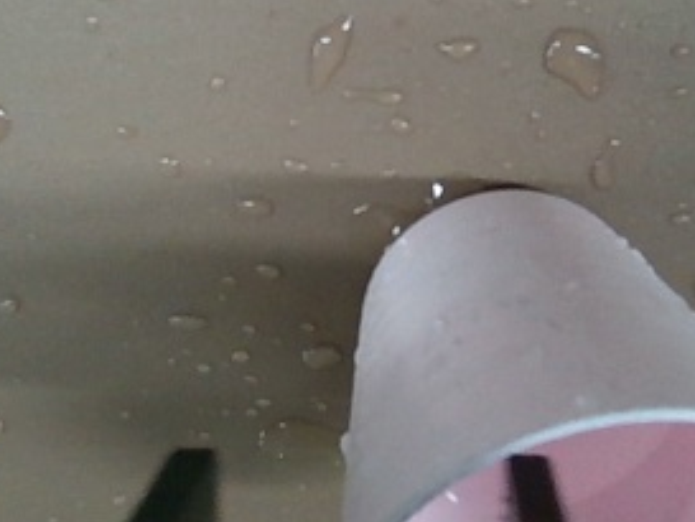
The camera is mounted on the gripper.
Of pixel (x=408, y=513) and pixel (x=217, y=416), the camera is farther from pixel (x=217, y=416).
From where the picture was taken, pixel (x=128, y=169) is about 0.192 metres away.
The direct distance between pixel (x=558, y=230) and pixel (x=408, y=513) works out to 0.072 metres.
